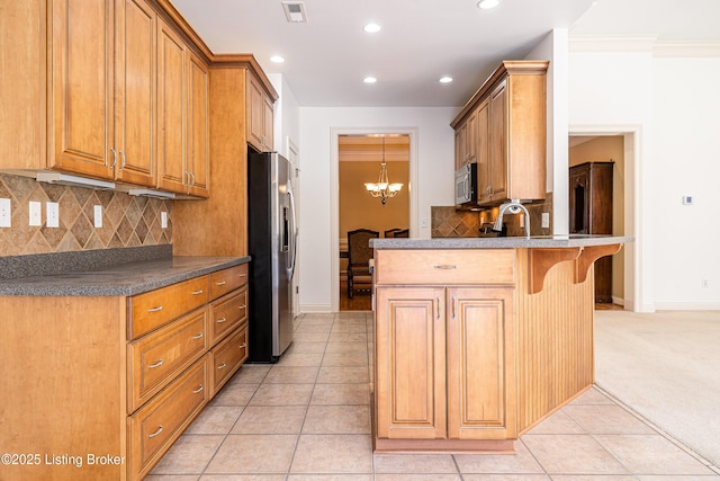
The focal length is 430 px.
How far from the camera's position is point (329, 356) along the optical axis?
353 cm

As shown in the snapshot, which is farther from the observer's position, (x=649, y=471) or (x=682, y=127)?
(x=682, y=127)

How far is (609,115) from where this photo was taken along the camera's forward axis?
467 centimetres

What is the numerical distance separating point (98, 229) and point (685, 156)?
19.8ft

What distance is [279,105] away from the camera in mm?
4395

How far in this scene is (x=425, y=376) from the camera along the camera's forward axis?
193cm

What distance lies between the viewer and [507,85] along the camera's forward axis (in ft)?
11.7

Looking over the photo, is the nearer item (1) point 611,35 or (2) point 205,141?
(2) point 205,141

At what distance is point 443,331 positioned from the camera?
1.92 meters

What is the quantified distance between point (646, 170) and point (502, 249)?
4.12 metres

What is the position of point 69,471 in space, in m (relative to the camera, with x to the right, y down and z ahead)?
(-1.05, 0.83, 1.54)

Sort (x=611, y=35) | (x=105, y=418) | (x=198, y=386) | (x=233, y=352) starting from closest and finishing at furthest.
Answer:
(x=105, y=418) < (x=198, y=386) < (x=233, y=352) < (x=611, y=35)

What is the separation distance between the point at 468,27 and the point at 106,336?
3227 mm

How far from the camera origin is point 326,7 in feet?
9.93

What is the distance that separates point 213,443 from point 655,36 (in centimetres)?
562

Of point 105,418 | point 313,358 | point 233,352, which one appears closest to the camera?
point 105,418

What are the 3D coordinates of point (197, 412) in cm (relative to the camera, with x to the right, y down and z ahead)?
(-86, 91, 225)

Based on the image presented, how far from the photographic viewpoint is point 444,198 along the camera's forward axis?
5.48 meters

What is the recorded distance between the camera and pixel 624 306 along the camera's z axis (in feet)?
17.2

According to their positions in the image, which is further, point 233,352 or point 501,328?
point 233,352

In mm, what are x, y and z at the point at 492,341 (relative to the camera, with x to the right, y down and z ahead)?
(593, 455, 1918)

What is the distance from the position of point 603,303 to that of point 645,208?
1.46 metres

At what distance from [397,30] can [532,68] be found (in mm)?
1163
